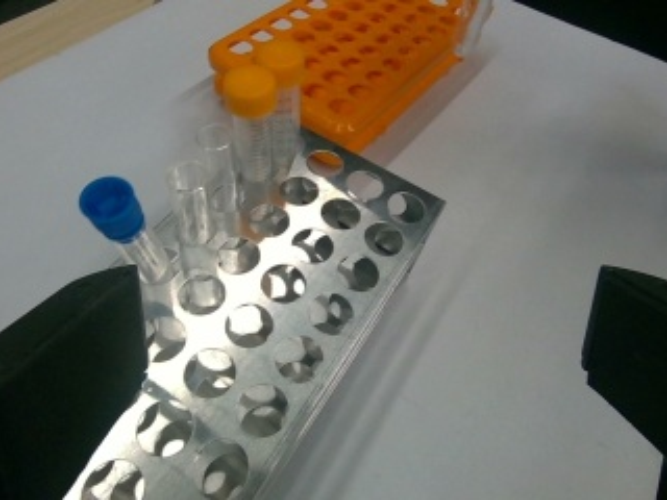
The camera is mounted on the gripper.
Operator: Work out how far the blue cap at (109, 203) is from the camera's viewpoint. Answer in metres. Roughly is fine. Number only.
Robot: 0.14
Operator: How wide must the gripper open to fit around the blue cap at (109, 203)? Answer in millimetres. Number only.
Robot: 14
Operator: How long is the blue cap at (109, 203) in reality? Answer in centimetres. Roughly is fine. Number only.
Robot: 2
